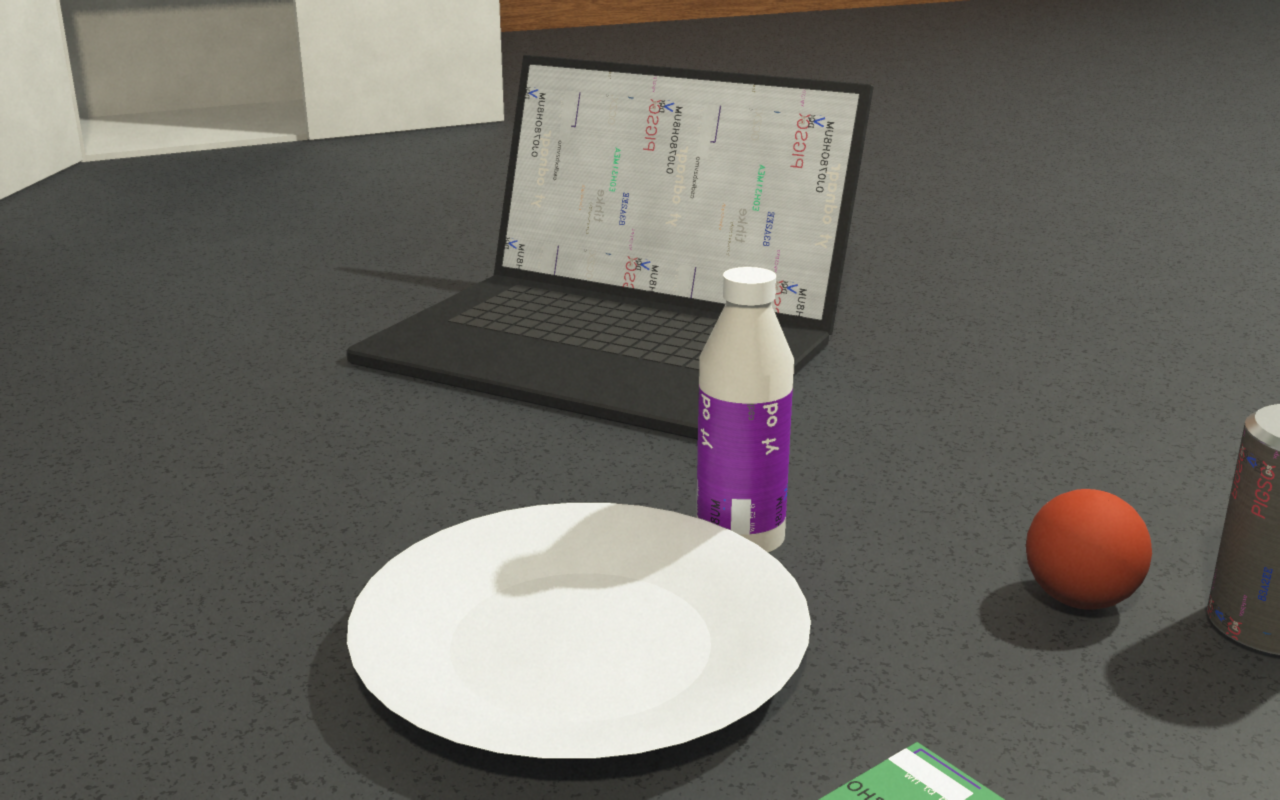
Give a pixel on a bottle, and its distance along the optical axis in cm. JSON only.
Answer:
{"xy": [745, 413], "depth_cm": 74.9}

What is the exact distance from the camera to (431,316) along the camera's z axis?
1.141 m

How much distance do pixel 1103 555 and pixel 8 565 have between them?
0.628 m

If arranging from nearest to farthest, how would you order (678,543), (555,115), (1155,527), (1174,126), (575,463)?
(678,543), (1155,527), (575,463), (555,115), (1174,126)

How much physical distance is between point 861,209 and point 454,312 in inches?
22.64

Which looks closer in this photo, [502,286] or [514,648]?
[514,648]

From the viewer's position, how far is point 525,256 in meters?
1.235

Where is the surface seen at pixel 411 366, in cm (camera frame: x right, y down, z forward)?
(-18.2, -2.7, 103.9)

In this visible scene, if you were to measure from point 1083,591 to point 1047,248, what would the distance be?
74.3 centimetres

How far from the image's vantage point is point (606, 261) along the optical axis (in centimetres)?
119.7

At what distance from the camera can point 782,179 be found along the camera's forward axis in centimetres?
111.9

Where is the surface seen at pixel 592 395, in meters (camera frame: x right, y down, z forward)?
(-0.036, -0.003, 0.981)

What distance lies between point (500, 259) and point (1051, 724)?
755 millimetres

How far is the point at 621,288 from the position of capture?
3.911 ft

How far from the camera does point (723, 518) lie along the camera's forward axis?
2.557 feet

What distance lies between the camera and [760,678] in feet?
2.106

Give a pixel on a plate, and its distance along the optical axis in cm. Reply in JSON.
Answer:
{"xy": [578, 630], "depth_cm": 70.5}

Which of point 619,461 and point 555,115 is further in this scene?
point 555,115

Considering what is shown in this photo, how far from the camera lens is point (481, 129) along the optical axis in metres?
1.924
